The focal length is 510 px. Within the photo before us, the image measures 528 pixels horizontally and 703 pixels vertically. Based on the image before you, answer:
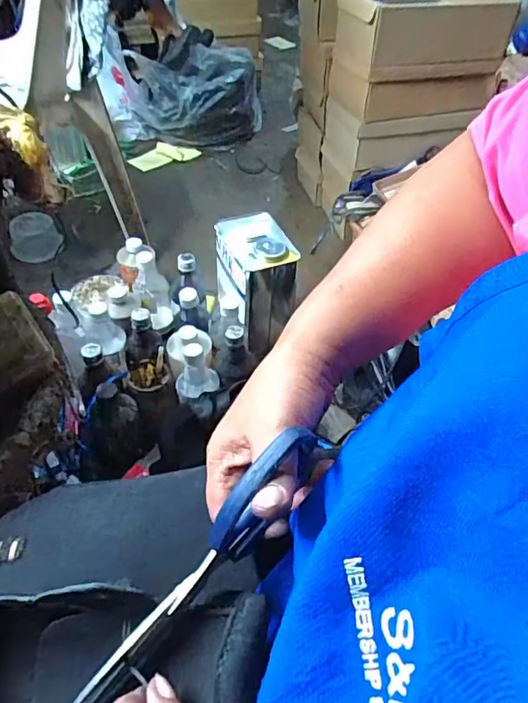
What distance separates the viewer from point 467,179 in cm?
31.9

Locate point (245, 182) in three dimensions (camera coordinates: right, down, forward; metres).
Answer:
(-0.055, -0.493, 1.486)

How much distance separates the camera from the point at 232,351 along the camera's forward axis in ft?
2.65

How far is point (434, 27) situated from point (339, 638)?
1106mm

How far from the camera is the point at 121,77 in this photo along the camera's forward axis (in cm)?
150.1

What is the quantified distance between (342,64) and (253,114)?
635mm

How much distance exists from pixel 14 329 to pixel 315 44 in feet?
3.10

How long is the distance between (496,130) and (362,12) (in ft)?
2.68

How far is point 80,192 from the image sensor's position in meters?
1.38

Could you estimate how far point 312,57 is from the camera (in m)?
1.17

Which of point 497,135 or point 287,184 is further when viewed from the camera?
point 287,184

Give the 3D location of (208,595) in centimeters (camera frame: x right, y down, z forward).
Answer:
(-3.1, 13.8, 29.6)

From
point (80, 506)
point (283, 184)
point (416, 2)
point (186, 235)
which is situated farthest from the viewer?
point (283, 184)

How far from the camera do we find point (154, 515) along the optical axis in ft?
1.13

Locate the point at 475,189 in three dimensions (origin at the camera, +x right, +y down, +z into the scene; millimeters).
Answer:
(132, -101, 315)

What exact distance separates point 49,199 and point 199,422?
0.37 metres

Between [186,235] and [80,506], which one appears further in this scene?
[186,235]

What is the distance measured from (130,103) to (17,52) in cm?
52.0

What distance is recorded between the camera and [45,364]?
0.58 m

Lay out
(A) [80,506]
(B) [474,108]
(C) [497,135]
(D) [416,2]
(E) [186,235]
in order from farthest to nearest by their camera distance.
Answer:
(E) [186,235] > (B) [474,108] > (D) [416,2] > (A) [80,506] > (C) [497,135]

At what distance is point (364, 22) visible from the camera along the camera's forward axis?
945 mm

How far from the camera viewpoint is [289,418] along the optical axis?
0.28m
